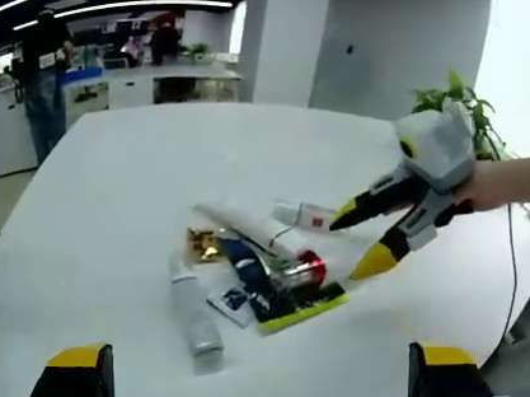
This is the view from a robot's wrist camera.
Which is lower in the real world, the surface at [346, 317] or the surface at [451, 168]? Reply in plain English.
Of the surface at [346, 317] and the surface at [451, 168], the surface at [346, 317] is lower.
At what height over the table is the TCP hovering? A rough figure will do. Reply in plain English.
The tool tip's height over the table is 119 mm.
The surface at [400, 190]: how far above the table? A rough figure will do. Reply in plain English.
Measured up from the table, the surface at [400, 190] is at 124 mm.
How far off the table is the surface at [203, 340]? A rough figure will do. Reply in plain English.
Measured up from the table, the surface at [203, 340] is at 27 mm.
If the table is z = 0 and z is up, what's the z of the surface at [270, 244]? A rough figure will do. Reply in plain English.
Measured up from the table, the surface at [270, 244] is at 21 mm.
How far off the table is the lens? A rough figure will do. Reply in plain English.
The camera is 235 mm above the table.
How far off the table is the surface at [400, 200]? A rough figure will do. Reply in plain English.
The surface at [400, 200] is 113 mm above the table.
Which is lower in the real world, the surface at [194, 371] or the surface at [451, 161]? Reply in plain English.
Of the surface at [194, 371] and the surface at [451, 161], the surface at [194, 371] is lower.
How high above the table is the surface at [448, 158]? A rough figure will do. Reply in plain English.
Measured up from the table, the surface at [448, 158] is at 190 mm.
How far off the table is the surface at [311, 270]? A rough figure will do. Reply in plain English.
Measured up from the table, the surface at [311, 270] is at 35 mm.
